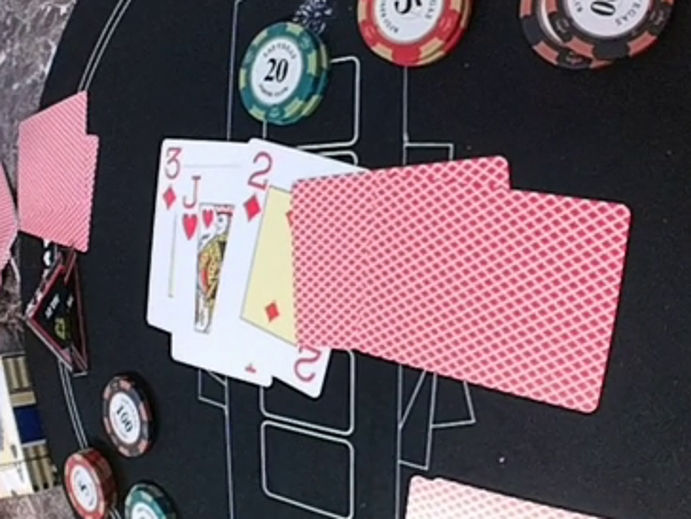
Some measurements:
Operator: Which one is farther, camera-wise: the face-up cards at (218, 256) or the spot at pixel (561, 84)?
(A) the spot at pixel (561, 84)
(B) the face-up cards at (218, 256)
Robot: B
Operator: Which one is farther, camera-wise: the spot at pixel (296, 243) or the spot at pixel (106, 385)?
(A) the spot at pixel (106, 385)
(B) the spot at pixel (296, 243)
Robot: A
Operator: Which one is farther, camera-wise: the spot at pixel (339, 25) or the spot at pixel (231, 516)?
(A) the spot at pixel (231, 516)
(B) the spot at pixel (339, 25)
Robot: A
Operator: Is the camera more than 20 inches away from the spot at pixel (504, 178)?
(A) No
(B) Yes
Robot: A
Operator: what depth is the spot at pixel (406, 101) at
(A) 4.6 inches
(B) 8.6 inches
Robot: B
